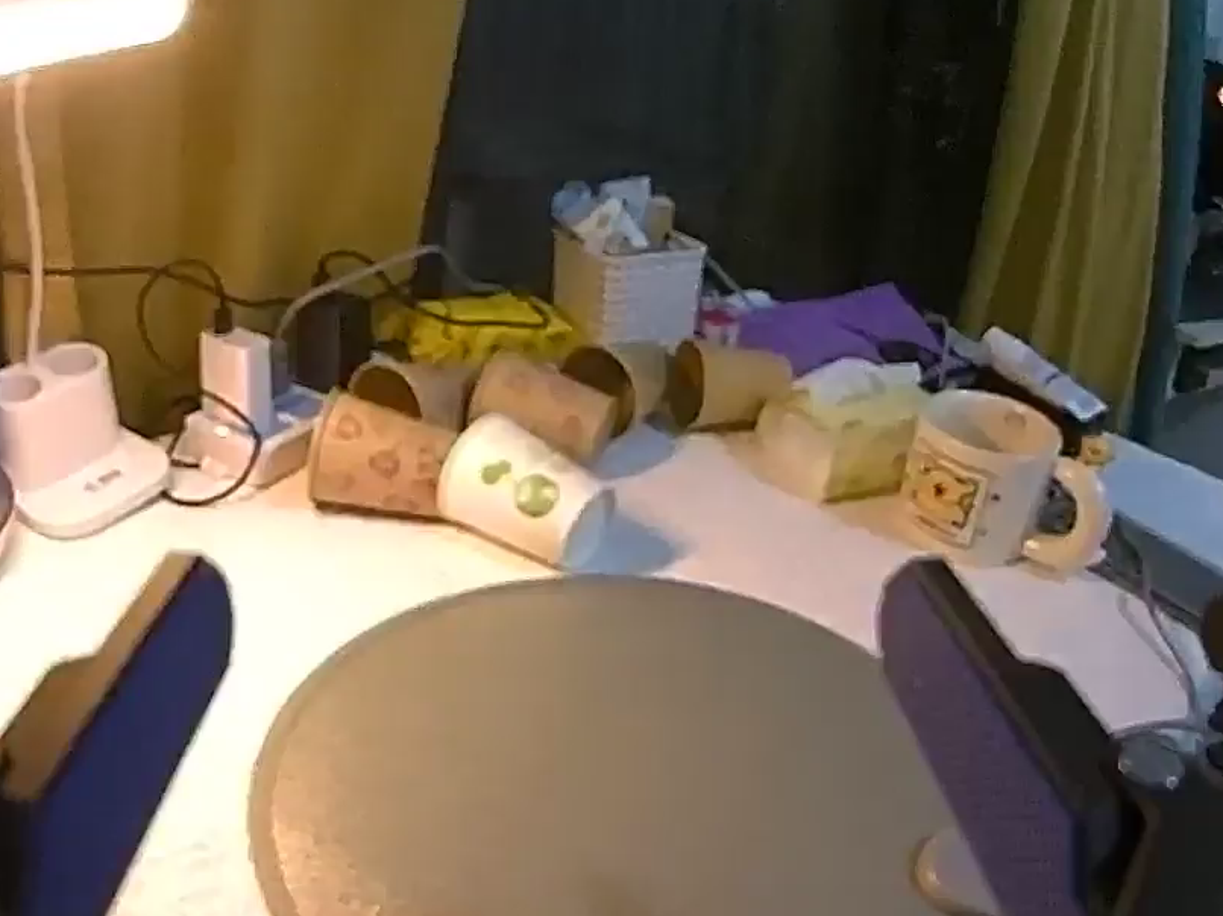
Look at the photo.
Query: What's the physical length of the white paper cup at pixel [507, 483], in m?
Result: About 0.095 meters.
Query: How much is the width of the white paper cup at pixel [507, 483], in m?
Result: About 0.062 meters.
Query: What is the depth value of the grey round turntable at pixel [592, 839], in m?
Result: About 0.325 meters.
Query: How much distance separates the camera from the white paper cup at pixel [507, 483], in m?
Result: About 0.508 meters.
